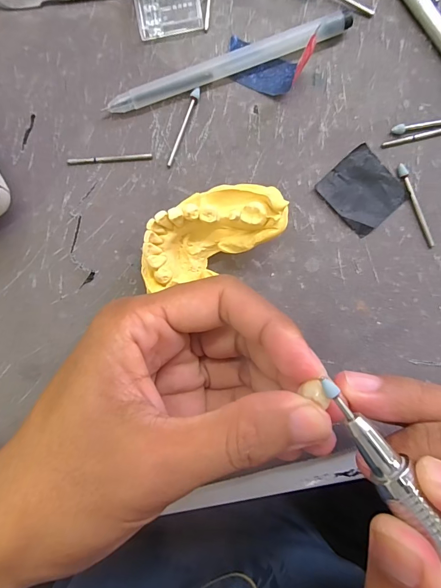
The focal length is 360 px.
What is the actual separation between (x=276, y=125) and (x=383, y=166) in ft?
0.184

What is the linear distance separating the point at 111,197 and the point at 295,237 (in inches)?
3.73

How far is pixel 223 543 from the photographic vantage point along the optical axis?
0.331 meters

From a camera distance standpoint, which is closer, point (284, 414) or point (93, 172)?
point (284, 414)

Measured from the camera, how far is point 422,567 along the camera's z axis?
0.094 m

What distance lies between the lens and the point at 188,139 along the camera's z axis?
0.179 meters

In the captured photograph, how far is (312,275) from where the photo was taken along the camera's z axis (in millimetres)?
175

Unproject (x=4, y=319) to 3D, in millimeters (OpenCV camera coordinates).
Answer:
(-110, 13, 177)

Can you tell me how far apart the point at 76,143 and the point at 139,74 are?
0.049 meters

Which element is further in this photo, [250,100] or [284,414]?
[250,100]

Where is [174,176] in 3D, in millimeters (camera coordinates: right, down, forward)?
(-24, -60, 178)

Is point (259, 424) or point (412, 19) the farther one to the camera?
point (412, 19)

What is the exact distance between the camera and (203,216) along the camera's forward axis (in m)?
0.152

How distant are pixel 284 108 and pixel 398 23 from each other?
7.1 cm

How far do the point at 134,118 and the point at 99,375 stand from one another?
0.134 metres

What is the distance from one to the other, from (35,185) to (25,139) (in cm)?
2.5

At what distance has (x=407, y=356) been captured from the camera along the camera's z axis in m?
0.173

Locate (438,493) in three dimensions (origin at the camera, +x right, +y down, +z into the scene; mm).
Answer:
(56, 51, 96)

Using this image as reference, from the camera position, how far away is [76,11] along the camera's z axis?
0.600 feet

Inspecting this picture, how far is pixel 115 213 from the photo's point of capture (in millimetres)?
178

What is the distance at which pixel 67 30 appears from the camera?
18.2 cm
